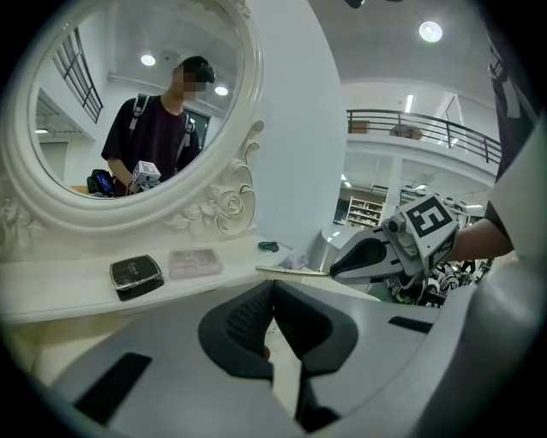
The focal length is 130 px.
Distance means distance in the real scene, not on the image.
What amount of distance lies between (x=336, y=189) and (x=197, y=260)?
4.757 ft

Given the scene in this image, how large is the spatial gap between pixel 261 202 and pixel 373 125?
4.106 m

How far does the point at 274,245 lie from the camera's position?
13.45 inches

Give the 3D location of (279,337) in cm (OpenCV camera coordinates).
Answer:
(1.1, 20.7, 18.1)

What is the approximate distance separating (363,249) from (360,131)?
4.082m

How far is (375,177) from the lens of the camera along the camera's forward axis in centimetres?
320.0

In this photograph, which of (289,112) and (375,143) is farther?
(375,143)

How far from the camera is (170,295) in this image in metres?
0.129

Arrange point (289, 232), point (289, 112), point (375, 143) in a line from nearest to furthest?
point (289, 112) → point (289, 232) → point (375, 143)

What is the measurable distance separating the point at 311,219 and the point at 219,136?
78.7cm

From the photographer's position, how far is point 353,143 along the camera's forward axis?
267.5 centimetres

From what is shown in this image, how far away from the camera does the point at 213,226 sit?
0.930 ft

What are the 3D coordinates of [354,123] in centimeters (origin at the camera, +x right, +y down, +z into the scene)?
(222.1, -260.6, 274.1)

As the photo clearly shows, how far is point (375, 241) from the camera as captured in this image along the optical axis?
0.181m

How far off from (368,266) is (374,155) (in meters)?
3.691

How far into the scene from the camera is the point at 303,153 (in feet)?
1.919

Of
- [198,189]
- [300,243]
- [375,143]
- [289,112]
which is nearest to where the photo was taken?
[198,189]

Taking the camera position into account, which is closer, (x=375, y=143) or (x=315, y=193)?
(x=315, y=193)

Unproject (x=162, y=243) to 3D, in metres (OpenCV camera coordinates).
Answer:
(-0.213, 0.047, 0.203)

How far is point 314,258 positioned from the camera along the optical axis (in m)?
1.202

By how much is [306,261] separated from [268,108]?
1.705 ft

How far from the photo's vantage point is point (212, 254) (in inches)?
9.29

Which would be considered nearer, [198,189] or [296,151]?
[198,189]
